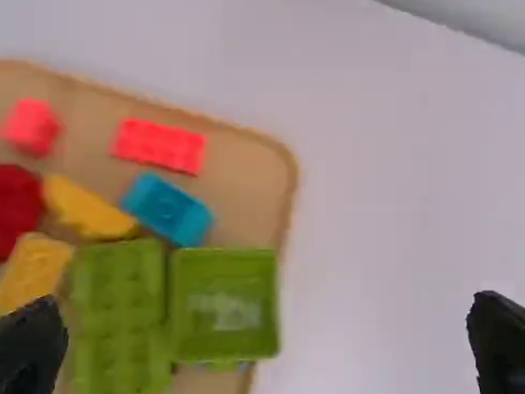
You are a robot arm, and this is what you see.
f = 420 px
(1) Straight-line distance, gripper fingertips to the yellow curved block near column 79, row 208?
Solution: From the fingertips, the distance to the yellow curved block near column 79, row 208 comes to 229 mm.
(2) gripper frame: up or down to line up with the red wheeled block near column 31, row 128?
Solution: To aim directly at the red wheeled block near column 31, row 128, the end effector must shift, in its own frame, down.
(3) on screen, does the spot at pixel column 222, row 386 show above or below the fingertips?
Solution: In the photo, the spot at pixel column 222, row 386 is below the fingertips.
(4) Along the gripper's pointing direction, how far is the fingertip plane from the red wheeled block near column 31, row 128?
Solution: The along-axis distance from the fingertips to the red wheeled block near column 31, row 128 works out to 214 mm.
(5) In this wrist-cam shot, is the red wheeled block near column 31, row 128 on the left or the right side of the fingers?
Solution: Relative to the gripper, the red wheeled block near column 31, row 128 is on the left.
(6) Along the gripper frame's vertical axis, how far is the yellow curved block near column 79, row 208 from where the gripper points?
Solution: The TCP, moving up or down in the tool frame to center on the yellow curved block near column 79, row 208, needs to go 79 mm down.
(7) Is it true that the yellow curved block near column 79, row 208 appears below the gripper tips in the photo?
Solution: No.
